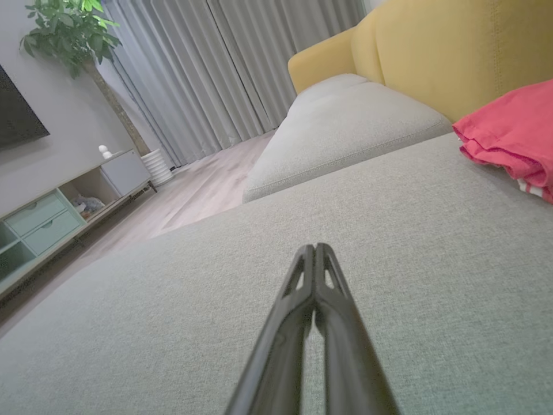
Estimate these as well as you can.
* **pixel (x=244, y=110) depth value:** 373 centimeters
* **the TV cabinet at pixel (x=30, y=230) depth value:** 194 centimeters
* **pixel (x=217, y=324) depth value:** 25 centimeters
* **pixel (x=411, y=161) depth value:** 37 centimeters
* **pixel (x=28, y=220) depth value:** 195 centimeters
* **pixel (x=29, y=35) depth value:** 270 centimeters
